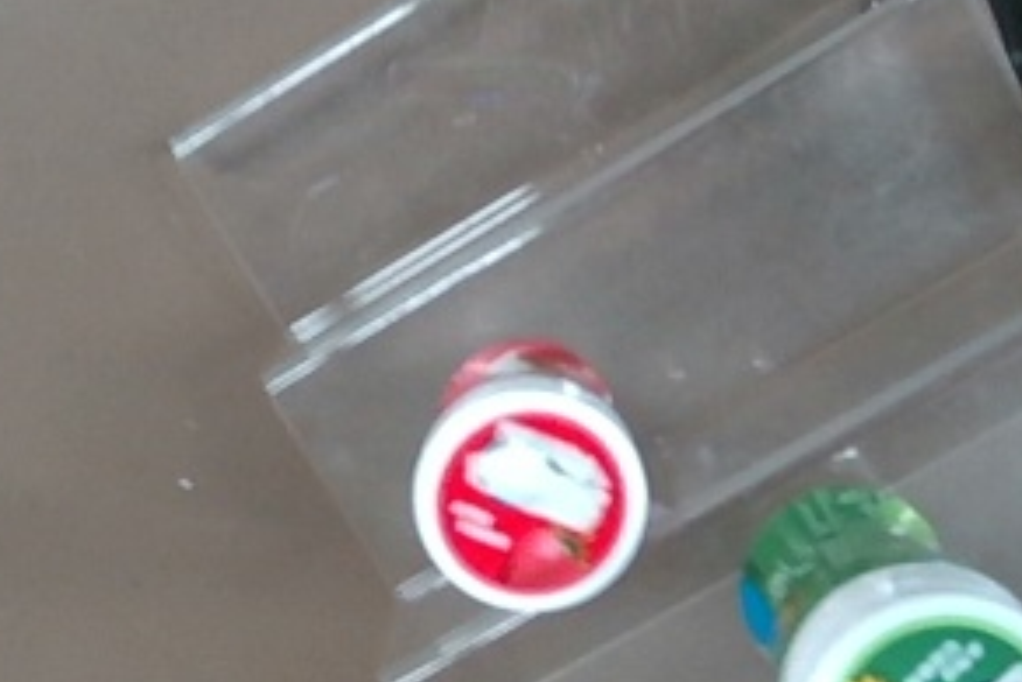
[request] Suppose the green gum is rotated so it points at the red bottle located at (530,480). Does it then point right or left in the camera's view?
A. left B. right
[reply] A
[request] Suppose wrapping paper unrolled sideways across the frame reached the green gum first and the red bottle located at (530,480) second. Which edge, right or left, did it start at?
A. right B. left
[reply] A
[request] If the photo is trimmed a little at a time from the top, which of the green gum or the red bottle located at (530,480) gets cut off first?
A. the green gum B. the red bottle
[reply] B
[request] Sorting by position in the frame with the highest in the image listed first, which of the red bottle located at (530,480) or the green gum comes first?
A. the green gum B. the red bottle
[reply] B
